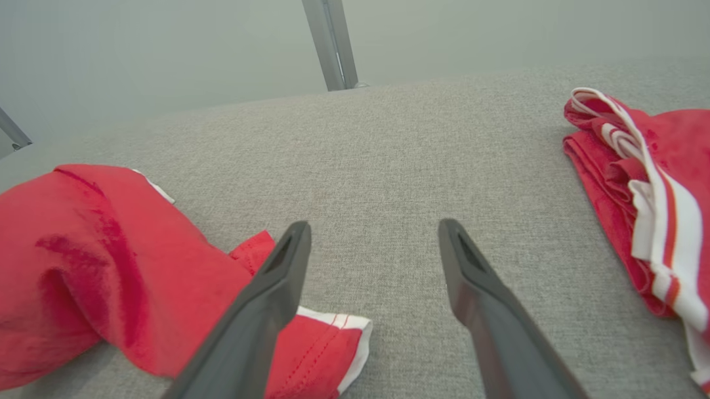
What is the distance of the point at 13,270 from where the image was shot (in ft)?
0.48

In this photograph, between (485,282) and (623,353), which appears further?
(623,353)

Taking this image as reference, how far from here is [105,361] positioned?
17.1cm

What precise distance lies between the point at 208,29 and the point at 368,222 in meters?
0.68

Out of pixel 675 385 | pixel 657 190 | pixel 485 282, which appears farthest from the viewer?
pixel 657 190

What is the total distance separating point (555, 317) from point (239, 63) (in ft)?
2.48

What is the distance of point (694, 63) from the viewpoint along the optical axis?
0.29 metres

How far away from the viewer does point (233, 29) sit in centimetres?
67.1

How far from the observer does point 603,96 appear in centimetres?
18.1

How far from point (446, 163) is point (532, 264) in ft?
0.31

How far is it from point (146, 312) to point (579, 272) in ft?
0.71

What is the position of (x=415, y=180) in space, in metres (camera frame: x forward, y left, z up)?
(0.222, -0.042, 0.013)

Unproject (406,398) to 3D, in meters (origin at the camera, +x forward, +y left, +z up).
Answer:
(0.130, -0.021, -0.082)

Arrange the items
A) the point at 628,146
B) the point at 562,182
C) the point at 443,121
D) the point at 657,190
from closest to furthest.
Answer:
1. the point at 657,190
2. the point at 628,146
3. the point at 562,182
4. the point at 443,121

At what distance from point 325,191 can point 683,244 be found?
0.19 meters

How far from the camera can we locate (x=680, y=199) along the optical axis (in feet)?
0.43

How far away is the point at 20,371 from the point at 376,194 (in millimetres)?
208

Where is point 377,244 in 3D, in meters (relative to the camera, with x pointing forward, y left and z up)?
(0.187, -0.013, -0.026)

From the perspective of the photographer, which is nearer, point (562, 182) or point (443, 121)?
point (562, 182)

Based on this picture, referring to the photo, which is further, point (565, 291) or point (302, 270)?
point (565, 291)

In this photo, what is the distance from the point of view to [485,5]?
1.883 feet

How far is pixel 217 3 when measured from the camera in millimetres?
643

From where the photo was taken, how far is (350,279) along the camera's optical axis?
0.17 meters
